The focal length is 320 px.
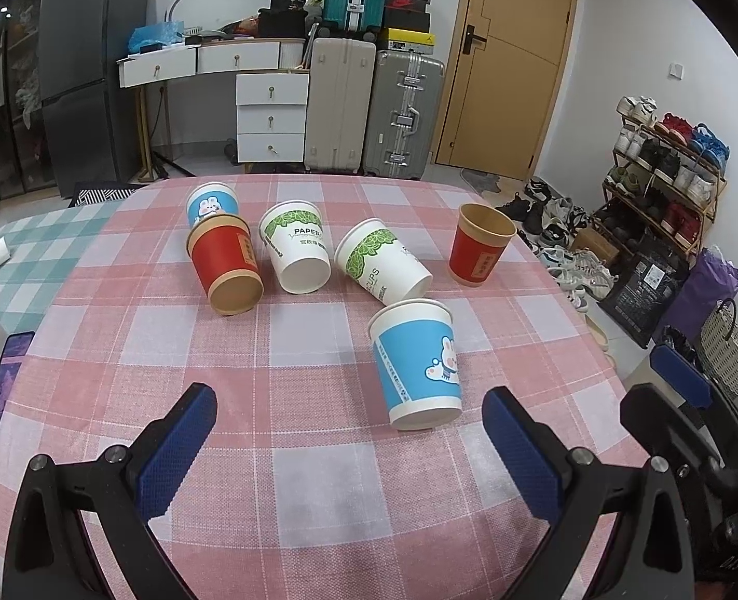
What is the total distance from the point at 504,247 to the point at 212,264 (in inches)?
12.33

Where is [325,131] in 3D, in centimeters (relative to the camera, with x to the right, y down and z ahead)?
(-21.0, -84.6, 143.6)

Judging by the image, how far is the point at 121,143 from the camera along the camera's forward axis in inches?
47.36

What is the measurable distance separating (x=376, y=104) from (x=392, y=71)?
0.194 meters

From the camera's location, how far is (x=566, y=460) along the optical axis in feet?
0.222

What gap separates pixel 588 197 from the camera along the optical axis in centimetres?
193.2

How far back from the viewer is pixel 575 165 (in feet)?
6.540

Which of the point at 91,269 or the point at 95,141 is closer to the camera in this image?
the point at 91,269

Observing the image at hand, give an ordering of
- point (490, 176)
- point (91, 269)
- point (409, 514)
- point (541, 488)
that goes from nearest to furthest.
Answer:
point (541, 488)
point (409, 514)
point (91, 269)
point (490, 176)

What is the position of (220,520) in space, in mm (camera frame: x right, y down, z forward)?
(-98, 151, 162)

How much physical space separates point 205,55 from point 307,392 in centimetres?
158.3

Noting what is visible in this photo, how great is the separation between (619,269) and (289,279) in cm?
171.9

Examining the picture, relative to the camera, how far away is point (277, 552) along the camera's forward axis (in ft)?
0.507

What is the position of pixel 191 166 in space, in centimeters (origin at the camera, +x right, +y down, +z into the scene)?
(-107.4, -81.8, 161.0)

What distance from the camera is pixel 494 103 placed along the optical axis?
191.6cm

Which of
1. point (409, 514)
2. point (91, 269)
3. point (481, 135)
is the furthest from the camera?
point (481, 135)

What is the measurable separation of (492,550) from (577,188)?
264.3cm

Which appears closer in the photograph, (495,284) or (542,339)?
(542,339)

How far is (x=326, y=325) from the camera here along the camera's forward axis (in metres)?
0.307

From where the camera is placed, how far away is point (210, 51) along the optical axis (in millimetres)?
1001

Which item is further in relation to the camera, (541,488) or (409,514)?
(409,514)

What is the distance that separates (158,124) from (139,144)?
221 millimetres

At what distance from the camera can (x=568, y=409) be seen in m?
0.273
